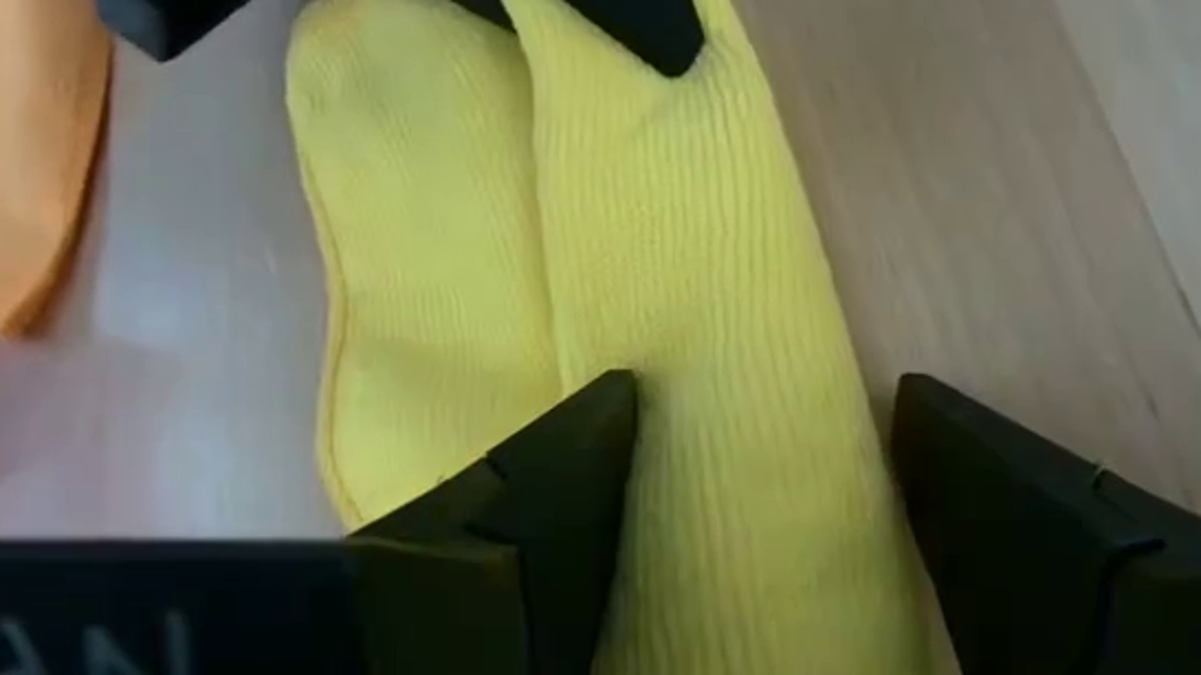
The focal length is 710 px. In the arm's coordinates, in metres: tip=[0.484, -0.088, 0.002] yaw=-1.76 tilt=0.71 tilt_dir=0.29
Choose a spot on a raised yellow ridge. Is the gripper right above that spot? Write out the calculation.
Raised yellow ridge: pixel (737, 326)
Spot straight below the gripper: (767, 412)
Gap right in the image ≈ 0.000 m
Gap up in the image ≈ 0.010 m
Image right, in the arm's axes = (cos(yaw), sin(yaw)) = (cos(-1.76), sin(-1.76)) = (-0.188, -0.982)
Image up, in the arm's axes = (-sin(yaw), cos(yaw)) = (0.982, -0.188)
Move = gap right · image right + gap up · image up = 0.000 · (-0.188, -0.982) + 0.010 · (0.982, -0.188) = (0.010, -0.002) m
Target = tip + move = (0.484, -0.088) + (0.010, -0.002) = (0.494, -0.090) m
Distance to move = √(0.010² + (-0.002)²) = 0.010 m
Lined up (within 0.02 m)? 0.010 < 0.02, so yes
